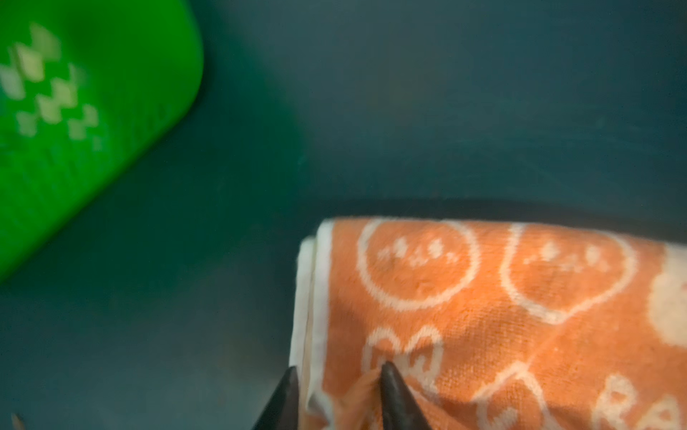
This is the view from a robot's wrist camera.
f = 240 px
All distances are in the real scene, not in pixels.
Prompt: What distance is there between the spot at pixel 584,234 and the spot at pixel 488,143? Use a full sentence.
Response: Measured point to point, the spot at pixel 584,234 and the spot at pixel 488,143 are 5.4 cm apart.

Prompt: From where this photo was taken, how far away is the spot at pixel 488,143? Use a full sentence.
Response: The spot at pixel 488,143 lies at roughly 12.0 cm from the camera.

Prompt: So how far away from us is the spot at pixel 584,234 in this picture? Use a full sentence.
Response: The spot at pixel 584,234 sits 10.0 cm from the camera.

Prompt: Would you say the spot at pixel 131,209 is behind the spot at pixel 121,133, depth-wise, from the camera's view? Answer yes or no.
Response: yes

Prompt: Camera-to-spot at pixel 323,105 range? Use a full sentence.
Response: The spot at pixel 323,105 sits 12.6 cm from the camera.

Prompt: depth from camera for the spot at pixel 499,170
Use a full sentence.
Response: The depth of the spot at pixel 499,170 is 11.9 cm.

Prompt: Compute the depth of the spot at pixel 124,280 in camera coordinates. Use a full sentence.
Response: The range from the camera to the spot at pixel 124,280 is 12.9 cm.

